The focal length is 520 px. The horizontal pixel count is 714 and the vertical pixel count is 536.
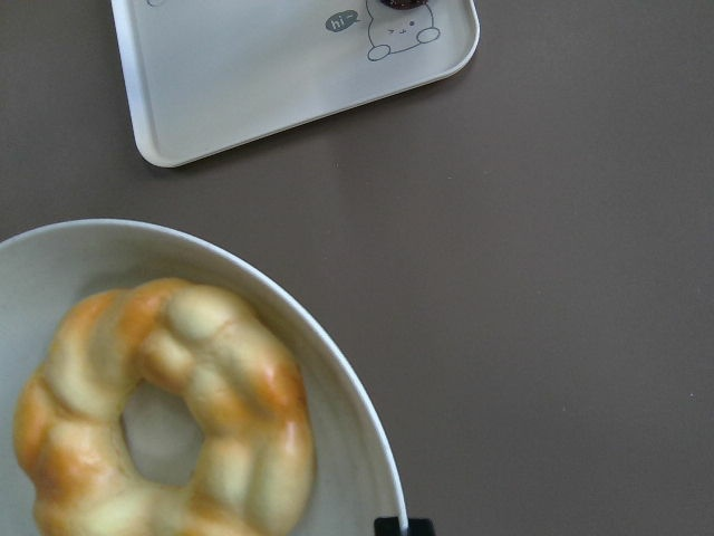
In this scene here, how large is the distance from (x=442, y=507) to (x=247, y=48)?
0.409 meters

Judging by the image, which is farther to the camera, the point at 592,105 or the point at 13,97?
the point at 13,97

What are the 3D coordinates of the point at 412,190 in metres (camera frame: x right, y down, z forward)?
(0.043, -0.060, 0.408)

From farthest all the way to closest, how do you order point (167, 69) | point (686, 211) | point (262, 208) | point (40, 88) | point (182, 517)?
point (40, 88) > point (167, 69) > point (262, 208) > point (686, 211) > point (182, 517)

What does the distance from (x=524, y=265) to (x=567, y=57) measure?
0.158m

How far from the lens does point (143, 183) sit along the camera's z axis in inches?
18.54

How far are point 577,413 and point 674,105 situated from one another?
0.229m

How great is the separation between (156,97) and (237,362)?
0.375 metres

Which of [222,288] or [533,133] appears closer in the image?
[222,288]

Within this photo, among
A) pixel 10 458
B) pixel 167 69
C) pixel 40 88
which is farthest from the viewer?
pixel 40 88

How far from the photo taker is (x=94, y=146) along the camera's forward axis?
0.487 metres

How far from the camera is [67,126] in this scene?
0.497 metres

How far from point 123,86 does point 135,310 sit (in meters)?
0.378

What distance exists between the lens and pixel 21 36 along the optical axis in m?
0.519

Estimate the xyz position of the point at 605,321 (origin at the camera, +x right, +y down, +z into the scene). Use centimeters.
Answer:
(17.5, 3.9, 36.7)

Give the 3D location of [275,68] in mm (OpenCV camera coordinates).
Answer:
(-72, -169, 442)

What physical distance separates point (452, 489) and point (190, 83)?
15.96 inches

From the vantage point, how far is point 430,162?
40.6 cm

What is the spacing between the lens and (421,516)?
0.389m

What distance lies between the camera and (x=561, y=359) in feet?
1.221

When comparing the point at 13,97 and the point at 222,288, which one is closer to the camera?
the point at 222,288

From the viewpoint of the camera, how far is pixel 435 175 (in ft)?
1.324

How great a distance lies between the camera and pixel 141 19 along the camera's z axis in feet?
1.575
